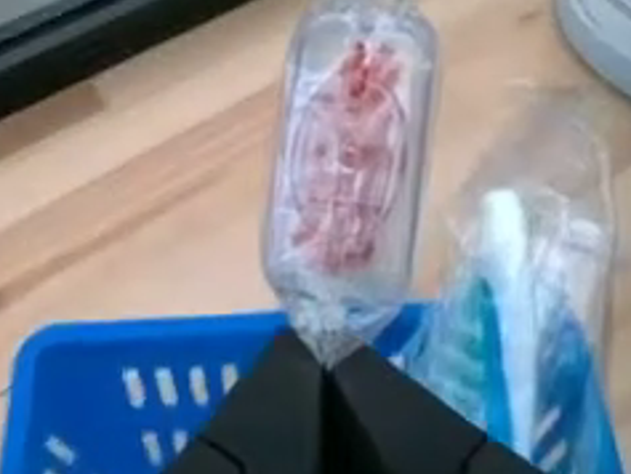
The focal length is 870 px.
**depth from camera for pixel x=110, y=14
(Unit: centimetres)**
28.5 cm.

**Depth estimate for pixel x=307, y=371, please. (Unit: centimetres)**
9.2 cm.

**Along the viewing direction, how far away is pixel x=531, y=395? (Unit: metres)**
0.148 m.

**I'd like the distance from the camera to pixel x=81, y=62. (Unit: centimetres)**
28.8 cm.

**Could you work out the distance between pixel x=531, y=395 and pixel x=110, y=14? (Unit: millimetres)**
201 mm.

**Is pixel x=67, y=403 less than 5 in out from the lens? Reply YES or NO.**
NO.

